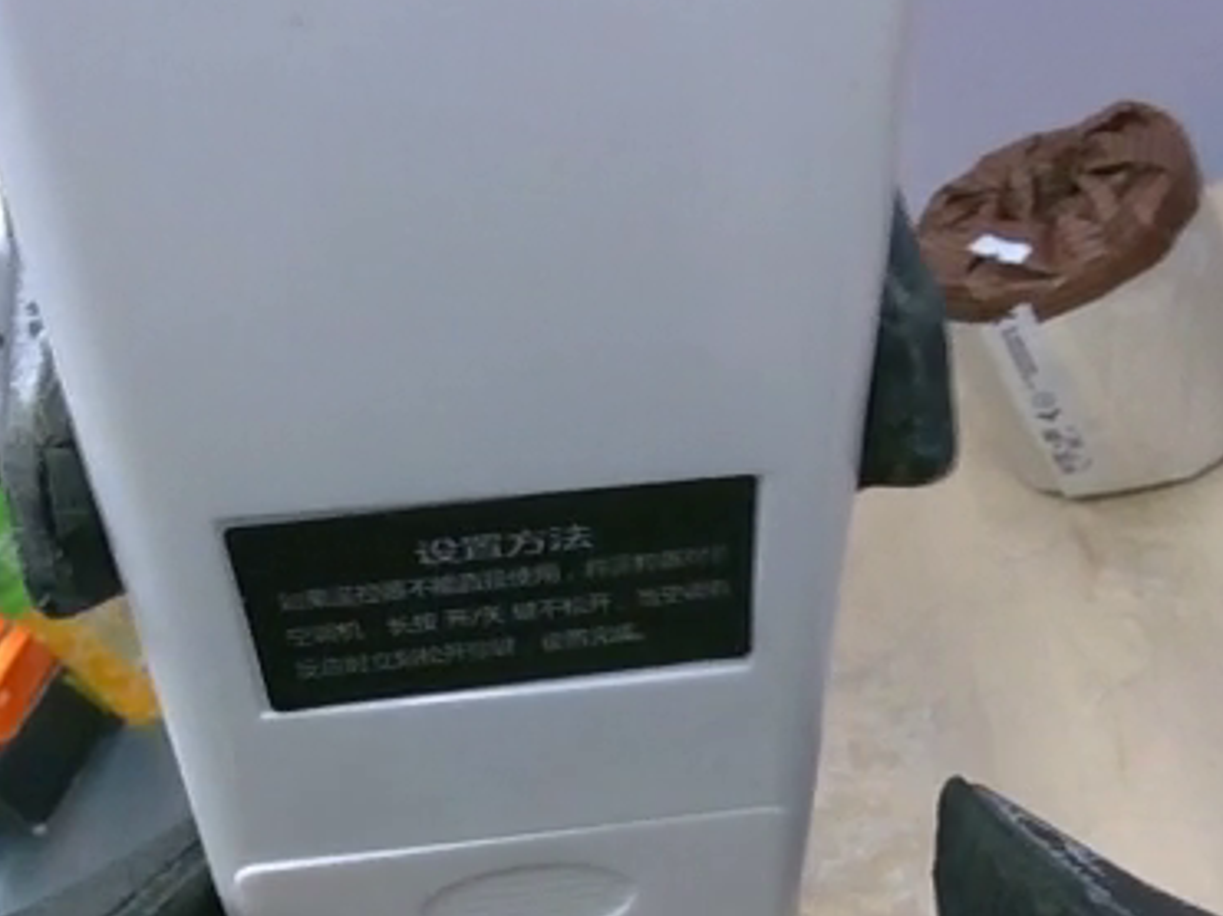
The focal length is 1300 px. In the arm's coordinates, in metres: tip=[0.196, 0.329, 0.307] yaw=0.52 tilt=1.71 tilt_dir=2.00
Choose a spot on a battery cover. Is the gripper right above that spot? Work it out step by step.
Battery cover: pixel (515, 904)
Spot straight below the gripper: below the image
Error right in the image ≈ 0.003 m
Error up in the image ≈ -0.029 m (measured in the arm's xy plane; from this camera angle, the point appears above the landing spot)
Image right, in the arm's axes = (cos(yaw), sin(yaw)) = (cos(0.52), sin(0.52)) = (0.868, 0.497)
Image up, in the arm's axes = (-sin(yaw), cos(yaw)) = (-0.497, 0.868)
Move = error right · image right + error up · image up = 0.003 · (0.868, 0.497) + (-0.029) · (-0.497, 0.868) = (0.017, -0.024) m
Target = tip + move = (0.196, 0.329) + (0.017, -0.024) = (0.213, 0.305) m
Distance to move = √(0.017² + (-0.024)²) = 0.029 m
Lined up (within 0.02 m)? 0.029 ≥ 0.02, so no
